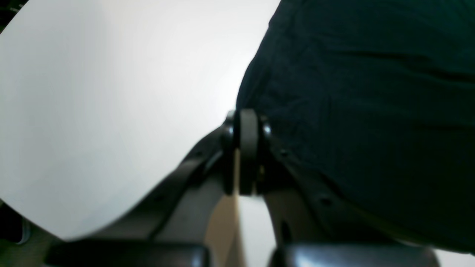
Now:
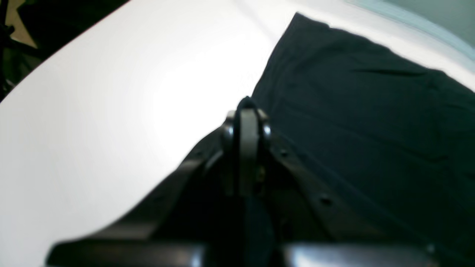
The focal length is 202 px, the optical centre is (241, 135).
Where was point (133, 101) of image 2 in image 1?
out of view
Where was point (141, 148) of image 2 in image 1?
out of view
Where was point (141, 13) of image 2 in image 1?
out of view
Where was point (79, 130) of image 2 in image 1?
out of view
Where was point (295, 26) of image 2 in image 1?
out of view
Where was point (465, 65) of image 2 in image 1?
out of view
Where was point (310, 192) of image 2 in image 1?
on the gripper
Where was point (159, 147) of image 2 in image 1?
out of view
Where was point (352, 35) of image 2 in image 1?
out of view
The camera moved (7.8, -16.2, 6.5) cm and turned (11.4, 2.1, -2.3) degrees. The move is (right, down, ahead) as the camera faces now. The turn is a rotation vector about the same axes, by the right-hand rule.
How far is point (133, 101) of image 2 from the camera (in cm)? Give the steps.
In image 1: out of view, so can't triangulate
Estimated depth ≈ 22.7 cm
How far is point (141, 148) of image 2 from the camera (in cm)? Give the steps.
In image 1: out of view, so can't triangulate
Estimated depth ≈ 19.8 cm
